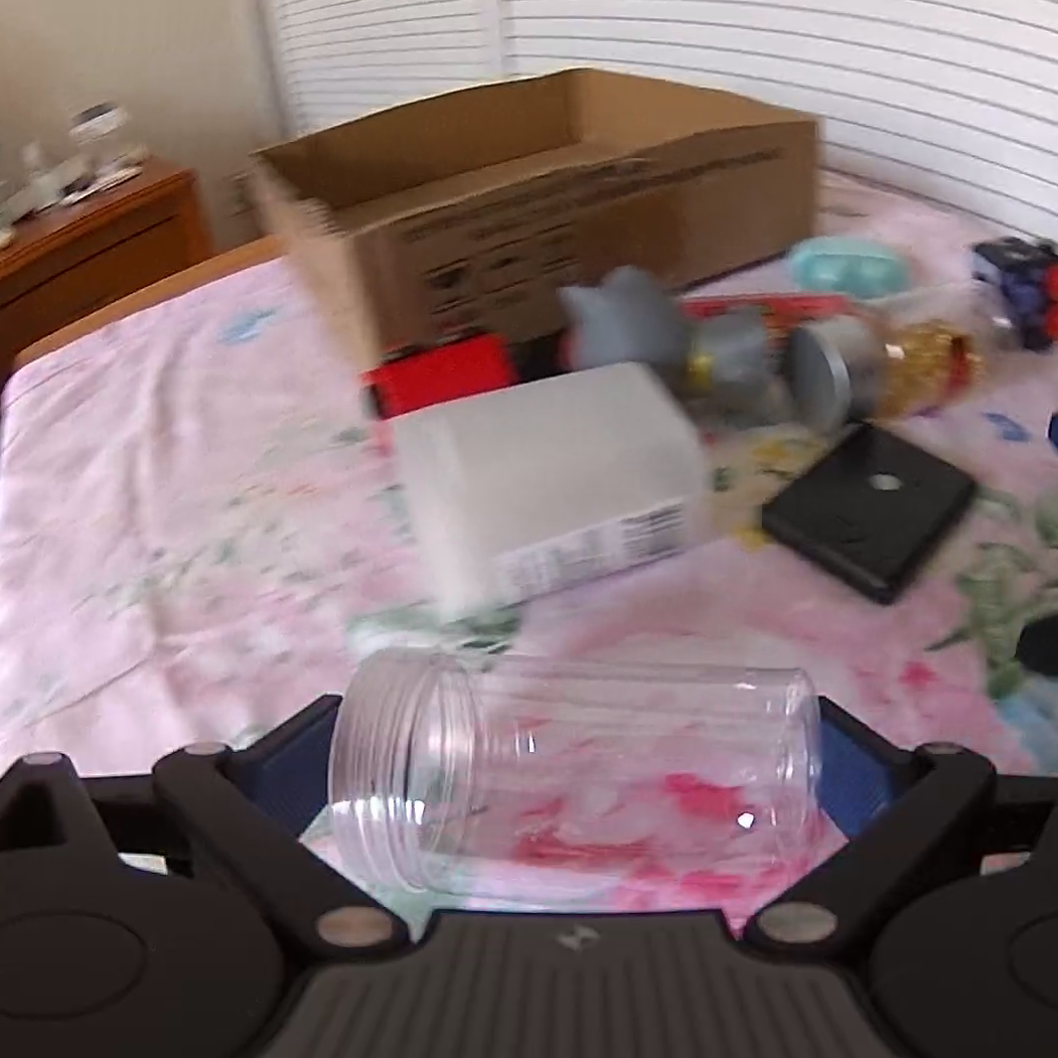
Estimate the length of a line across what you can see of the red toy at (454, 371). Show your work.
Real size ≈ 4.6 cm
Opposite edges: (375, 394), (510, 356)
Size in the image = sqrt((510 - 375)^2 + (394 - 356)^2) = 140 px
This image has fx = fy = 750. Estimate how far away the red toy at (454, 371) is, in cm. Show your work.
Distance from the camera = focal length * real size / size in the image = 750 * 4.6 / 140 = 24.6 cm
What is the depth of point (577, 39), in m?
0.709
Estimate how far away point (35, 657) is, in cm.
21.3
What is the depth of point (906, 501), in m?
0.223
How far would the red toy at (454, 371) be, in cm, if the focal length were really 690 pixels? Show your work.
Distance from the camera = focal length * real size / size in the image = 690 * 4.6 / 140 = 22.7 cm
